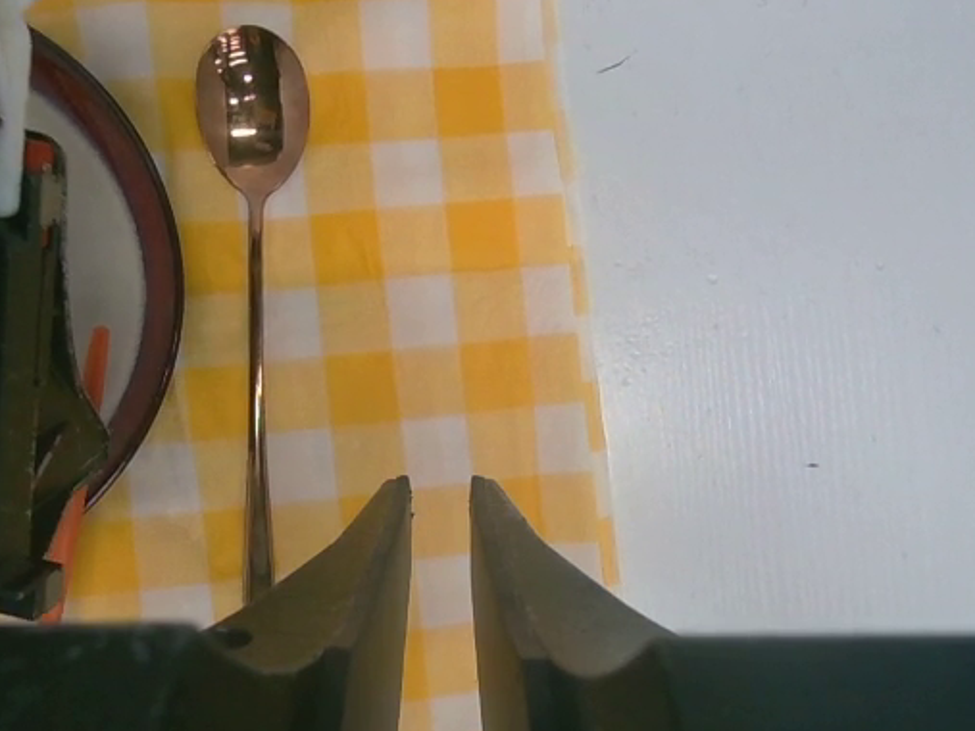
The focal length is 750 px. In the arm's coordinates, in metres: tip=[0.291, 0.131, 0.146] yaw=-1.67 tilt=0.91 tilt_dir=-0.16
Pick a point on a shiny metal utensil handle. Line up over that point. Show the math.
Shiny metal utensil handle: at (260, 566)
Spot straight below the gripper: (413, 465)
Gap right in the image ≈ -0.056 m
Gap up in the image ≈ -0.037 m
Image right, in the arm's axes = (cos(yaw), sin(yaw)) = (cos(-1.67), sin(-1.67)) = (-0.099, -0.995)
Image up, in the arm's axes = (-sin(yaw), cos(yaw)) = (0.995, -0.099)
Move = gap right · image right + gap up · image up = -0.056 · (-0.099, -0.995) + (-0.037) · (0.995, -0.099) = (-0.031, 0.059) m
Goal = tip + move = (0.291, 0.131) + (-0.031, 0.059) = (0.260, 0.190) m
Length of the move = √((-0.031)² + 0.059²) = 0.067 m
Lined up before moving (within 0.02 m)? 0.067 ≥ 0.02, so no
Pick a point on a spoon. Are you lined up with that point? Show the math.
Spoon: at (252, 95)
Spot straight below the gripper: (413, 465)
Gap right in the image ≈ -0.055 m
Gap up in the image ≈ 0.124 m
Image right, in the arm's axes = (cos(yaw), sin(yaw)) = (cos(-1.67), sin(-1.67)) = (-0.099, -0.995)
Image up, in the arm's axes = (-sin(yaw), cos(yaw)) = (0.995, -0.099)
Move = gap right · image right + gap up · image up = -0.055 · (-0.099, -0.995) + 0.124 · (0.995, -0.099) = (0.129, 0.042) m
Goal = tip + move = (0.291, 0.131) + (0.129, 0.042) = (0.420, 0.173) m
Length of the move = √(0.129² + 0.042²) = 0.136 m
Lined up (within 0.02 m)? 0.136 ≥ 0.02, so no
